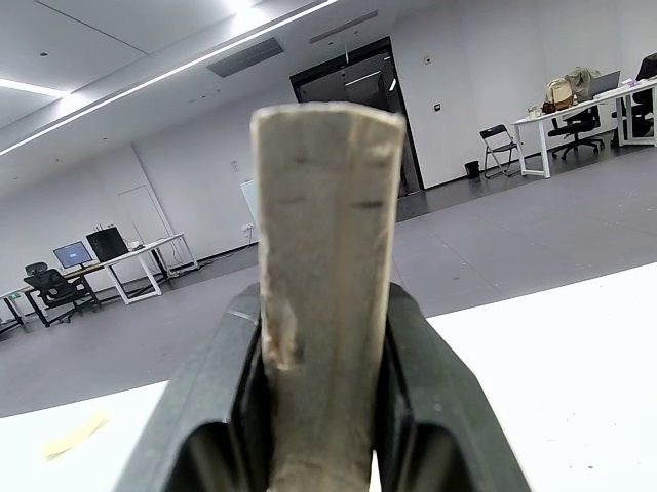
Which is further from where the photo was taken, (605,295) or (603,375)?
(605,295)

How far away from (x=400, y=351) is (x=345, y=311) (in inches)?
0.51

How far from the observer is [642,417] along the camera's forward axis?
0.22 metres

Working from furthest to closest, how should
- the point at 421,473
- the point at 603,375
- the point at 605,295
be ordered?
the point at 605,295, the point at 603,375, the point at 421,473

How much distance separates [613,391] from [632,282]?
188 mm

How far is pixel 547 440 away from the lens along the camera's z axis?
0.23 meters

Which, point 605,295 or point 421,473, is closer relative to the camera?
point 421,473

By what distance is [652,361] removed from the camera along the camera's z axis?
0.858 feet

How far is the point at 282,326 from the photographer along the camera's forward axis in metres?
0.06

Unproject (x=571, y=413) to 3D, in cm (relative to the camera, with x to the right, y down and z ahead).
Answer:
(19.4, 11.9, 24.6)

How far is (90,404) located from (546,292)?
2.291 ft

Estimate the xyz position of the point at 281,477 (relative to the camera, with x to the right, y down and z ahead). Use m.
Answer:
(-0.009, 0.045, 0.066)

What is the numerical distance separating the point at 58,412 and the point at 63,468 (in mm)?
184

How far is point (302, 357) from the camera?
60 millimetres

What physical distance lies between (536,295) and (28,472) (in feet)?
2.27

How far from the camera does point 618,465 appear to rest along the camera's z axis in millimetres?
199

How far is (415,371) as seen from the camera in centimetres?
5.6

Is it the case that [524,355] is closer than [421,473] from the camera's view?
No

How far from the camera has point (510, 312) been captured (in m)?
0.39

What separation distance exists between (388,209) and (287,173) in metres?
0.02

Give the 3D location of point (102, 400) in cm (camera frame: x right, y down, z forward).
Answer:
(-36.6, 22.3, 50.9)

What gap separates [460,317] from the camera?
416mm

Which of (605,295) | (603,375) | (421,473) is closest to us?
(421,473)
